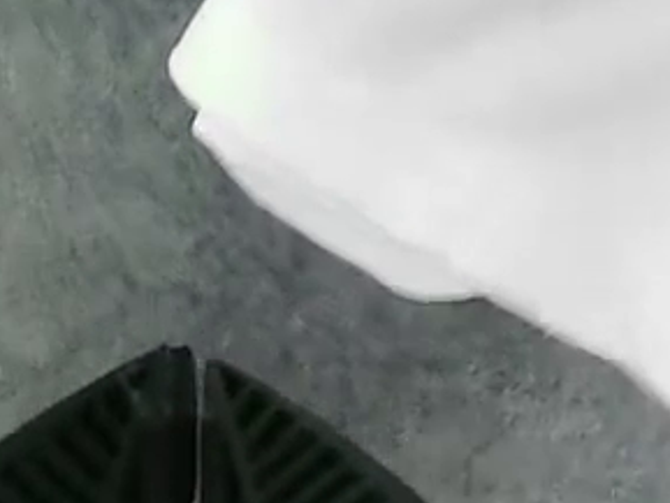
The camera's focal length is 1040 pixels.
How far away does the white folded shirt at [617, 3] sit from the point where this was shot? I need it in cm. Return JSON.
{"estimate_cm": 16.9}

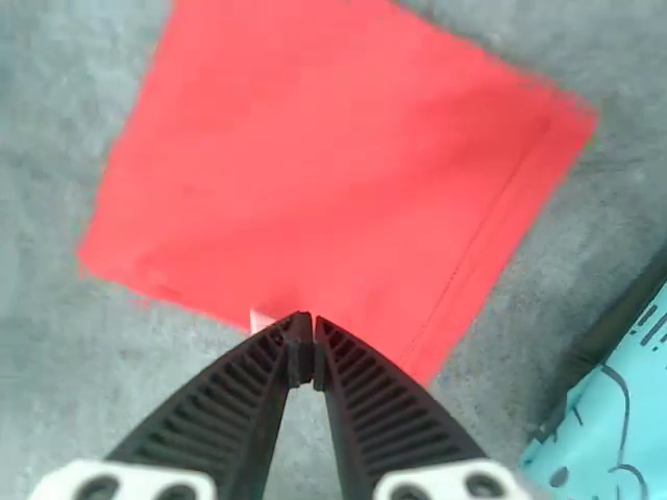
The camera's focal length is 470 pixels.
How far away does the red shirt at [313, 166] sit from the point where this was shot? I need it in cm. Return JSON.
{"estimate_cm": 21.8}

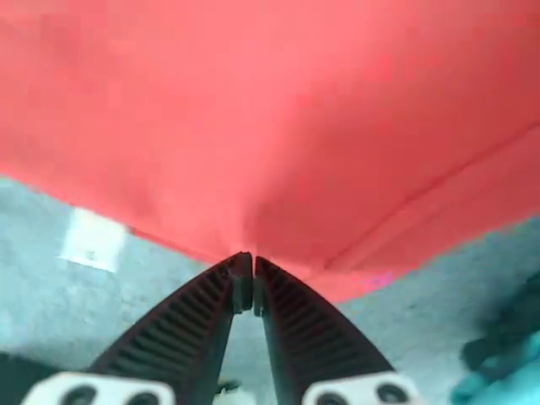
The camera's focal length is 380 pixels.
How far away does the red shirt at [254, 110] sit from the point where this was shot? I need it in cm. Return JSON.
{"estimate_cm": 13.0}

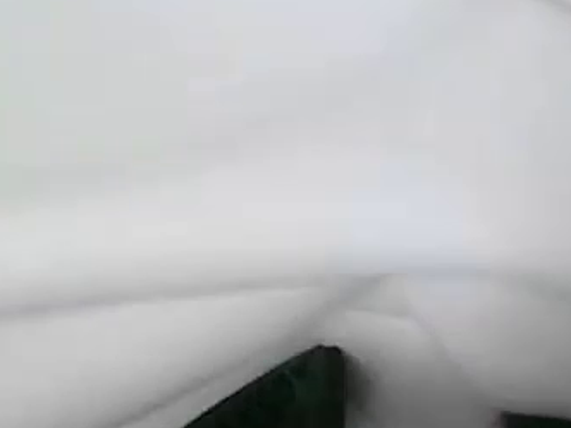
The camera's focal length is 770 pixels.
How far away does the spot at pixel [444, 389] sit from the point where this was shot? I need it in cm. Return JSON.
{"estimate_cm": 13.4}

